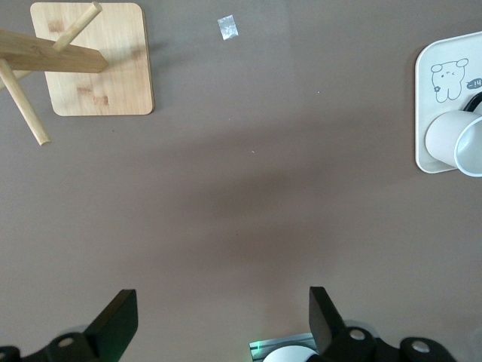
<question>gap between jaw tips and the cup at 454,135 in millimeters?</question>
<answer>It's 445 mm.</answer>
